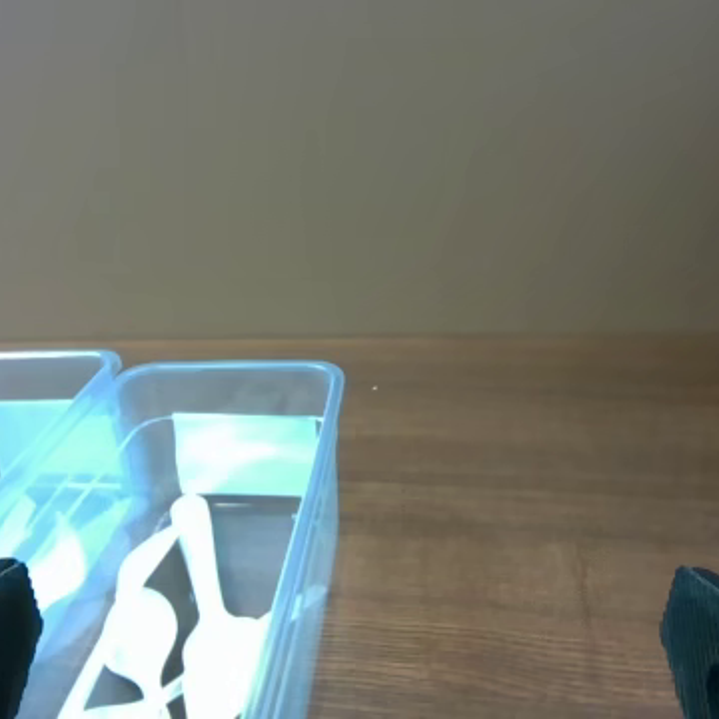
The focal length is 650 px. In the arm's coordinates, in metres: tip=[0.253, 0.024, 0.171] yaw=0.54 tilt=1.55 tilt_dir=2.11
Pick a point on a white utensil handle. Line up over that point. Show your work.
White utensil handle: pixel (188, 510)
Where the gripper would land: below the image
Gap right in the image ≈ -0.110 m
Gap up in the image ≈ 0.239 m
Image right, in the arm's axes = (cos(yaw), sin(yaw)) = (cos(0.54), sin(0.54)) = (0.858, 0.514)
Image up, in the arm's axes = (-sin(yaw), cos(yaw)) = (-0.514, 0.858)
Move = gap right × image right + gap up × image up = -0.110 × (0.858, 0.514) + 0.239 × (-0.514, 0.858) = (-0.217, 0.149) m
Target = tip + move = (0.253, 0.024) + (-0.217, 0.149) = (0.036, 0.173) m
Length of the move = √((-0.217)² + 0.149²) = 0.263 m
Lined up before moving (within 0.02 m)? 0.263 ≥ 0.02, so no
